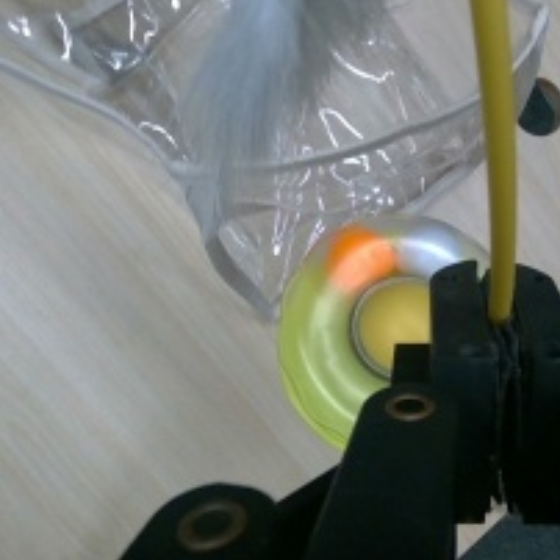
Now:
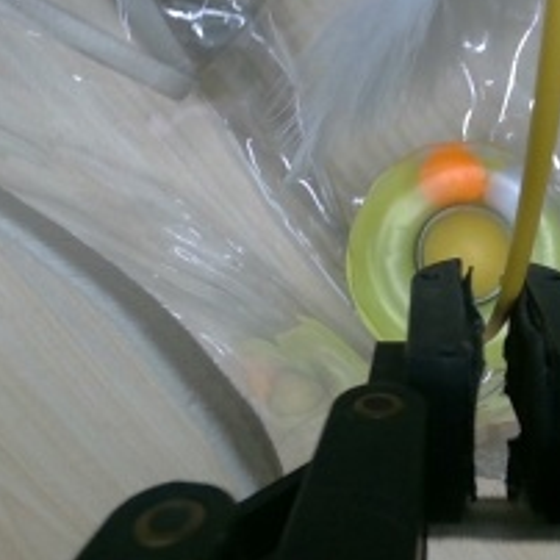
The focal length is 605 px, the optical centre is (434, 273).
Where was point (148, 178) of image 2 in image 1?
[77, 149]
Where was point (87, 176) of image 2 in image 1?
[35, 147]
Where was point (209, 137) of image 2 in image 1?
[119, 125]
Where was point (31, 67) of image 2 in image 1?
[1, 79]
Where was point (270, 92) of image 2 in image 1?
[159, 100]
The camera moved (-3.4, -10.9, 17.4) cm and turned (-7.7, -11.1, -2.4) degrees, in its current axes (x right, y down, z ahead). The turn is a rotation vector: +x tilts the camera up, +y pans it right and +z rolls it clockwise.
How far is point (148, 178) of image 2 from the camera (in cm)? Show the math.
In image 1: (77, 149)
Lens distortion: small
Without the rotation = (77, 149) rotated by (7.7, 11.1, 2.4) degrees = (217, 64)
Disparity in y = 64 − 178 = -114 px
Pixels from centre = 64 − 273 = -209 px
Depth = (focal length × move down − pixels from centre × move ahead) / disparity = (605 × (-10.9) − (-209) × 17.4) / (-114) = (-6594.5 − (-3636.6)) / (-114) = -2957.9 / (-114) = 25.9 cm
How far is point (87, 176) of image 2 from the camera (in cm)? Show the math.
In image 1: (35, 147)
Lens distortion: small
Without the rotation = (35, 147) rotated by (7.7, 11.1, 2.4) degrees = (181, 63)
Disparity in y = 63 − 176 = -113 px
Pixels from centre = 63 − 273 = -210 px
Depth = (focal length × move down − pixels from centre × move ahead) / disparity = (605 × (-10.9) − (-210) × 17.4) / (-113) = (-6594.5 − (-3654)) / (-113) = -2940.5 / (-113) = 26.0 cm
